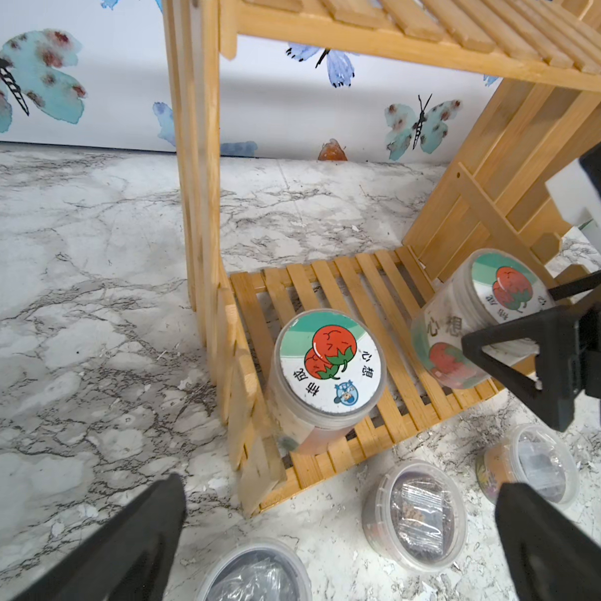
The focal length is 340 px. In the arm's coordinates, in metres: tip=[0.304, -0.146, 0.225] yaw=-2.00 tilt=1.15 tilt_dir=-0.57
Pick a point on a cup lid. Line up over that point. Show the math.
Cup lid: pixel (329, 357)
Where the gripper would land: (269, 545)
Error right in the picture ≈ 0.024 m
Error up in the picture ≈ 0.100 m
Picture right, in the arm's axes = (cos(yaw), sin(yaw)) = (cos(-2.00), sin(-2.00)) = (-0.416, -0.909)
Picture up, in the arm's axes = (-sin(yaw), cos(yaw)) = (0.909, -0.416)
Move = error right * picture right + error up * picture up = 0.024 * (-0.416, -0.909) + 0.100 * (0.909, -0.416) = (0.081, -0.063) m
Target = tip + move = (0.304, -0.146) + (0.081, -0.063) = (0.385, -0.209) m
Length of the move = sqrt(0.081^2 + (-0.063)^2) = 0.103 m
Already lined up (within 0.02 m)? 0.103 >= 0.02, so no
